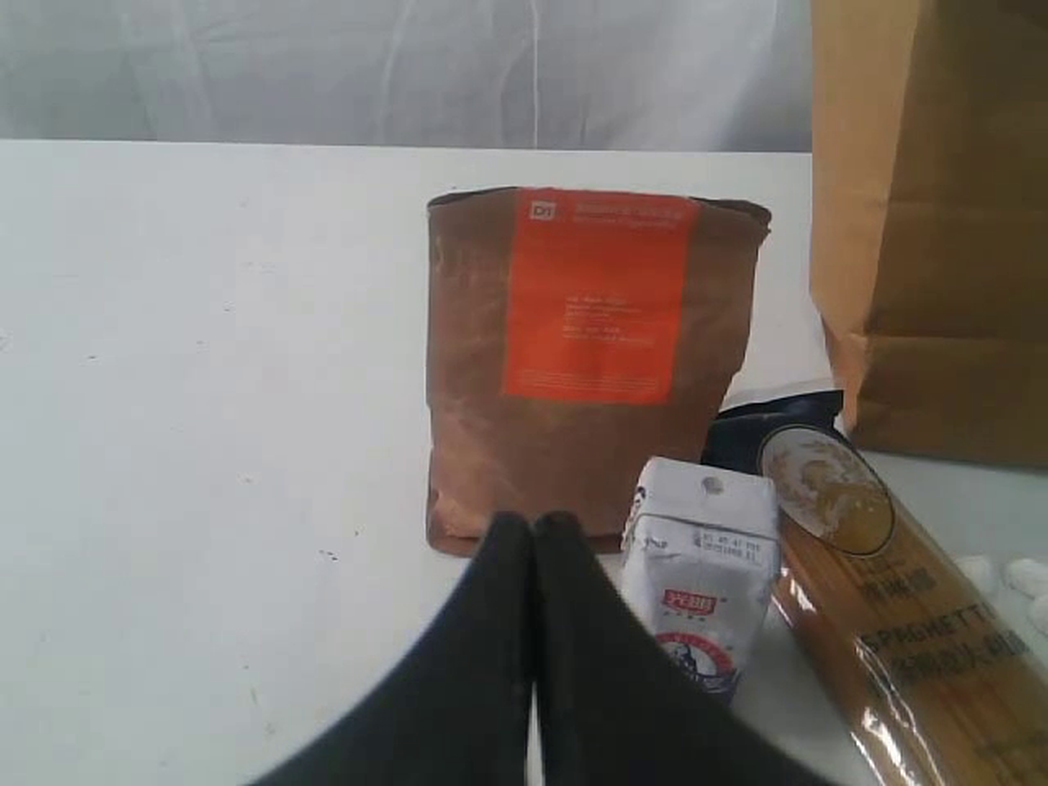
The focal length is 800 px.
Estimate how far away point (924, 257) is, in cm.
36.7
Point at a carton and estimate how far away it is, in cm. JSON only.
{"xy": [704, 573], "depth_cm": 25.2}
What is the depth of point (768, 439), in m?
0.39
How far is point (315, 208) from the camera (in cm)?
62.9
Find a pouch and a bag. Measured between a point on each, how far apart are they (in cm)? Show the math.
Pouch: at (590, 362), depth ≈ 30.8 cm
Bag: at (934, 230), depth ≈ 35.6 cm
Difference in the image plane ≈ 16.5 cm
Depth difference = 35.6 - 30.8 = 4.8 cm
Straight-line distance = √(difference in the image plane² + depth difference²) = √(16.5² + 4.8²) = 17.2 cm
